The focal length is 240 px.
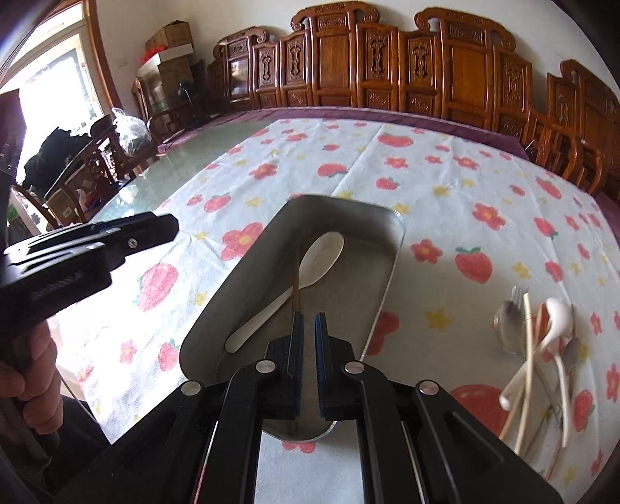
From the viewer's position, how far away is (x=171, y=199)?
0.419 metres

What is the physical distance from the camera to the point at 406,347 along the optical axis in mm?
181

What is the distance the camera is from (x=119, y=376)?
7.31 inches

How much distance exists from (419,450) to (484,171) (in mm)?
477

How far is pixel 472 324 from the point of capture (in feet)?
0.587

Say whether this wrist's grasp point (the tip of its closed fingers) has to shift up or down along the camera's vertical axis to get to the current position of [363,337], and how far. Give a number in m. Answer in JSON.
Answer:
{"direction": "down", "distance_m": 0.028}

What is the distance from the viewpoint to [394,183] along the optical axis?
33.4cm

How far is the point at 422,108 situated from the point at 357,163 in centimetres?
89.8

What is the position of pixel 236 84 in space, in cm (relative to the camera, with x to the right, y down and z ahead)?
(-50.3, -124.3, 128.4)

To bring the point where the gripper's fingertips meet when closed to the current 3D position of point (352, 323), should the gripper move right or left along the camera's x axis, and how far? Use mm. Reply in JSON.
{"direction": "right", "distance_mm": 38}

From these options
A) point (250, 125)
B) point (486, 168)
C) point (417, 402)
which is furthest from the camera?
point (250, 125)

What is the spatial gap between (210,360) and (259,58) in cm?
167.5

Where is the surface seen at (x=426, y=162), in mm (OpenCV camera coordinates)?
(215, -181, 370)

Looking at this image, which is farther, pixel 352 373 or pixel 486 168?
pixel 486 168

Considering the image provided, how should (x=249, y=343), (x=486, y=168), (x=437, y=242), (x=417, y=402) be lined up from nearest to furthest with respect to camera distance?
(x=417, y=402) → (x=249, y=343) → (x=437, y=242) → (x=486, y=168)

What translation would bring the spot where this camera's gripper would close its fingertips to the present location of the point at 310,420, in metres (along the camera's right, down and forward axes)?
(0.000, 0.085, 0.025)

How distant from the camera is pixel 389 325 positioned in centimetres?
19.7

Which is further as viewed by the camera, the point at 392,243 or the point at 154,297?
the point at 154,297

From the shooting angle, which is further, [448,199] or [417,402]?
[448,199]

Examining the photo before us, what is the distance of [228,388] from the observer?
6.5 cm

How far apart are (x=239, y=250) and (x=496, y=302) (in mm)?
300

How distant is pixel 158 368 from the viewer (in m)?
0.193

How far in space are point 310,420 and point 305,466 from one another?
0.040m

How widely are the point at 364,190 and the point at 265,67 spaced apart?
1.422 meters

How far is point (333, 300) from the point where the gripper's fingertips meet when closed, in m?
0.094

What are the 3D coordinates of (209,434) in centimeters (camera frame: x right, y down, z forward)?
(-3.3, 5.7, 5.8)

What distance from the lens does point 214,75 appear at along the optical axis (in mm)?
1293
